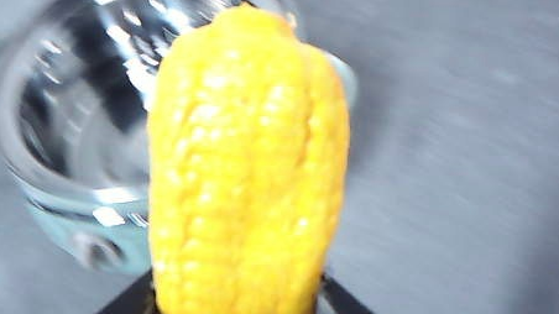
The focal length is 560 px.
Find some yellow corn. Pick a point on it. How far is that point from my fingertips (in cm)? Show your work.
Where the fingertips would meet: at (245, 307), depth: about 12.3 cm
Yellow corn: at (249, 123), depth: about 9.6 cm
Ahead = object depth - fingertip depth = 9.6 - 12.3 = -2.7 cm
Right of the fingertips: about 0.0 cm
Down from the fingertips: about -3.8 cm
Straight-line distance = sqrt(ahead^2 + right^2 + down^2) = sqrt((-2.7)^2 + 0.0^2 + (-3.8)^2) = 4.7 cm
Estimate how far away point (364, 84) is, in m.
0.521
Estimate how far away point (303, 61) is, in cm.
10.1
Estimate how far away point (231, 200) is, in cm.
9.9
